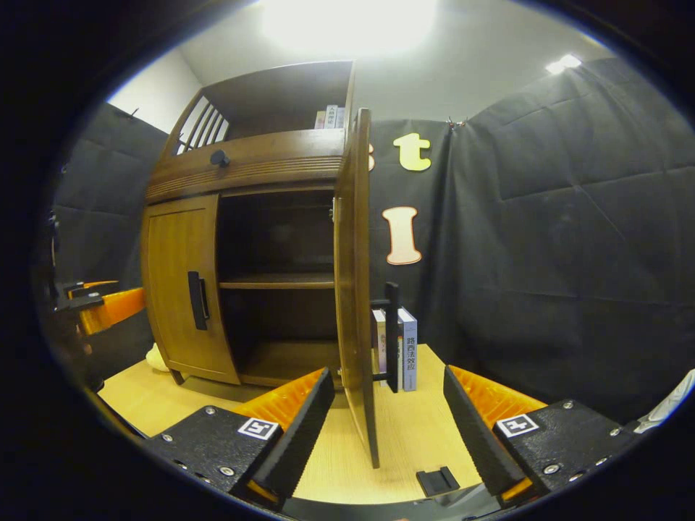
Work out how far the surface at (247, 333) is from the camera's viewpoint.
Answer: 70.8 cm
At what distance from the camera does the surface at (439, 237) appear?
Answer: 107.7 cm
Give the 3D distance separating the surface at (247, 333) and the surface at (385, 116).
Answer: 146.7 cm
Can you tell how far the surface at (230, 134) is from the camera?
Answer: 76.5 cm
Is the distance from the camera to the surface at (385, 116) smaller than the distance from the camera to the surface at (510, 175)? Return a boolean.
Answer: false
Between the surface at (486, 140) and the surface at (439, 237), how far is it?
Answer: 59.3 cm
